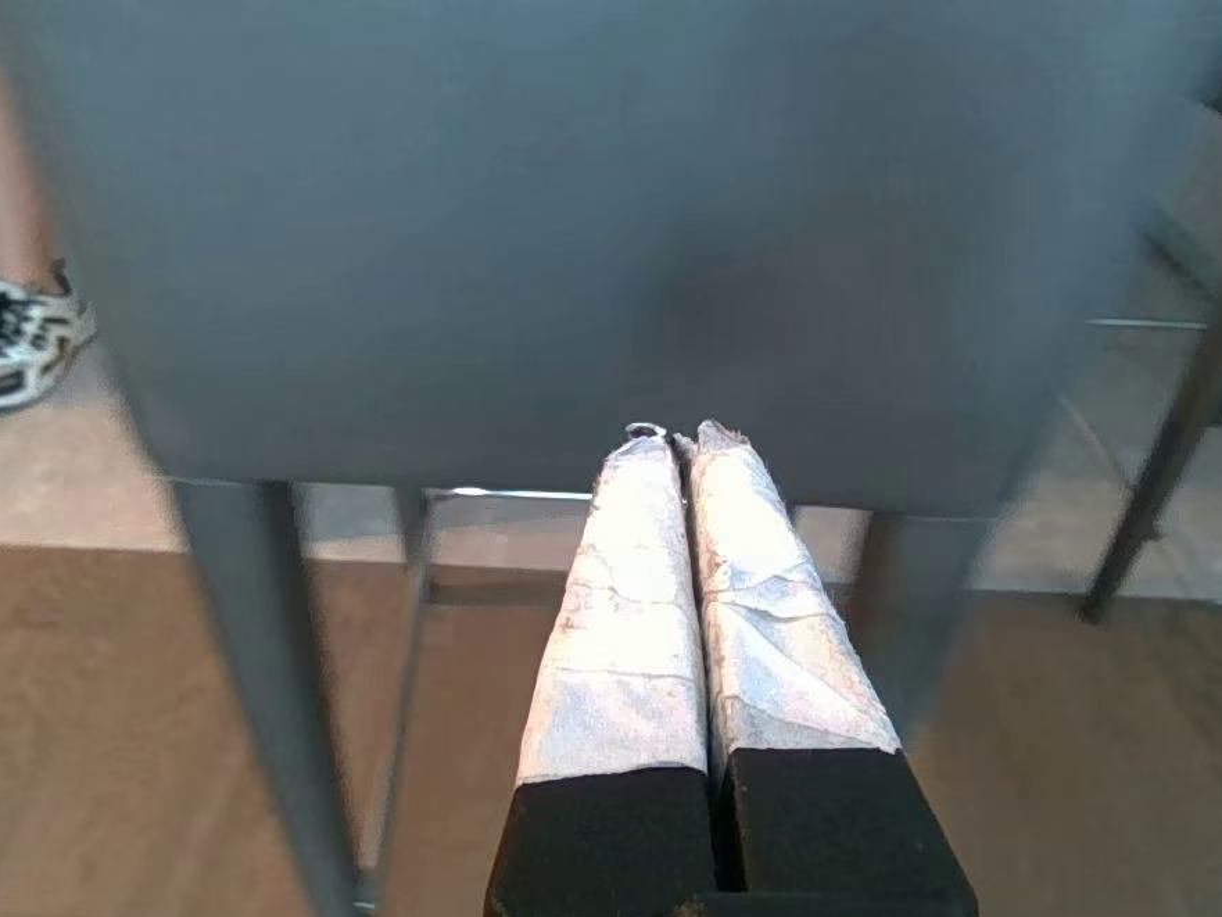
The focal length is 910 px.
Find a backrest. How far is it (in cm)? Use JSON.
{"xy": [476, 226], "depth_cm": 29.9}
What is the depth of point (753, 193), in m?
0.289
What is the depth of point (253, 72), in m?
0.268
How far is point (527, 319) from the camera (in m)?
0.322
